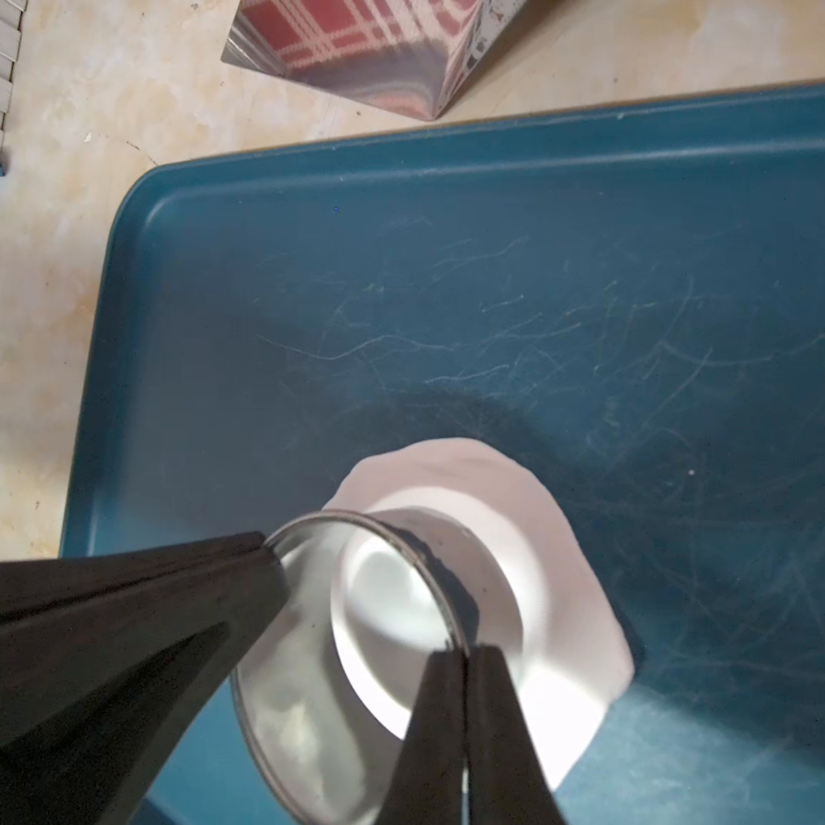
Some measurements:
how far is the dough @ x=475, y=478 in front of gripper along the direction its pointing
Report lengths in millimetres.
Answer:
That'd be 63 mm.
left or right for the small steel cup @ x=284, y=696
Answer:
Hmm, left.
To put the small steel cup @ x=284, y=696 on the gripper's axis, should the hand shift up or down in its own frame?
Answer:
You'd move down.
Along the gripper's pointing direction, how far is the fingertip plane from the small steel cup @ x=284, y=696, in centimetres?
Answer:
Still 2.0 cm.
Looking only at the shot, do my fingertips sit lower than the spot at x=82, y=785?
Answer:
No.
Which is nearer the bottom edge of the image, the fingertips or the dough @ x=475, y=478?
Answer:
The fingertips are nearer the bottom of the image than the dough @ x=475, y=478.
